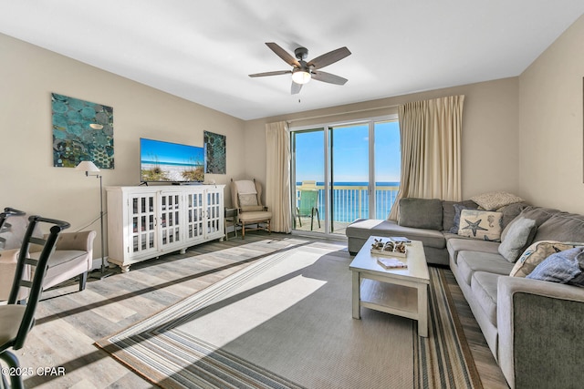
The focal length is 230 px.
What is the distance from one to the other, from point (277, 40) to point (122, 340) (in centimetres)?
289

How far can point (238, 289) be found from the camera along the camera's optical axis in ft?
7.76

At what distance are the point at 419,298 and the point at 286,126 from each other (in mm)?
4001

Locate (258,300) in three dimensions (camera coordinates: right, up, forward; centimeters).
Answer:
(-31, -98, 216)

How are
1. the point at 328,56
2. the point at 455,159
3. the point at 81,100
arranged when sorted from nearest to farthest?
the point at 328,56 → the point at 81,100 → the point at 455,159

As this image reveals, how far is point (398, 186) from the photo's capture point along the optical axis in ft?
13.2

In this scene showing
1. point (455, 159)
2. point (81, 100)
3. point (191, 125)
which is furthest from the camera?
point (191, 125)

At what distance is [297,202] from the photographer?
16.8 ft

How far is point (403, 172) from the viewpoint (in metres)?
3.82

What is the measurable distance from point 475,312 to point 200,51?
353cm

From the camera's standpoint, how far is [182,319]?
1864 mm

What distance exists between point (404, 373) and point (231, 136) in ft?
15.8

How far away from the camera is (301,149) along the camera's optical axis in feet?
16.3

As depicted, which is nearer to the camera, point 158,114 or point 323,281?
point 323,281

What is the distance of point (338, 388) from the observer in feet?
4.02

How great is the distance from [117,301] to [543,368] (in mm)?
2968

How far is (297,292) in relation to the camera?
229 cm

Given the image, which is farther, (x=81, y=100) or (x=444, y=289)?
(x=81, y=100)

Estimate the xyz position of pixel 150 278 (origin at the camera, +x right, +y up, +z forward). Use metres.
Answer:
(-1.63, -0.96, 2.66)

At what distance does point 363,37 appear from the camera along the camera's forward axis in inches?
91.7

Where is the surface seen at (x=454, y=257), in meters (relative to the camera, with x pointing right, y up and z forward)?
(1.70, -0.66, 2.42)

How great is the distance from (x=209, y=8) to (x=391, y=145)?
3.32 metres

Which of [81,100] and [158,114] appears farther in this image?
[158,114]
